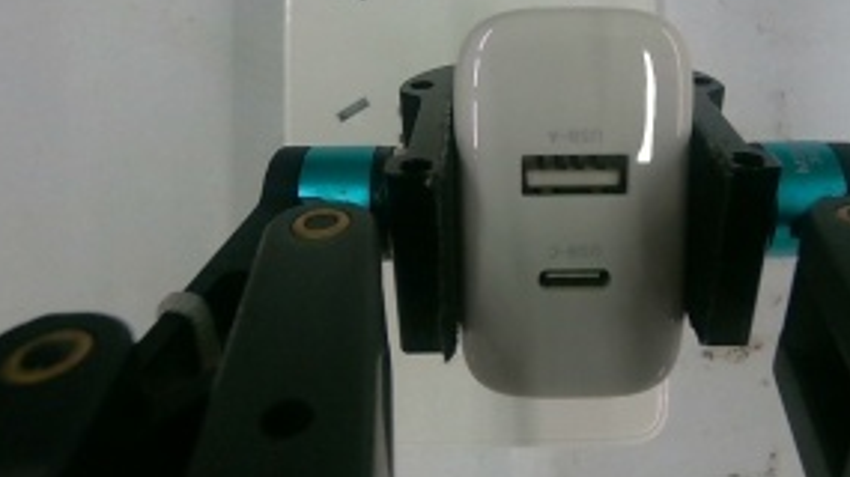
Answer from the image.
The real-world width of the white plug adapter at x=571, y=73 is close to 0.032 m.
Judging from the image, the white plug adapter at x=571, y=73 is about 0.058 m long.
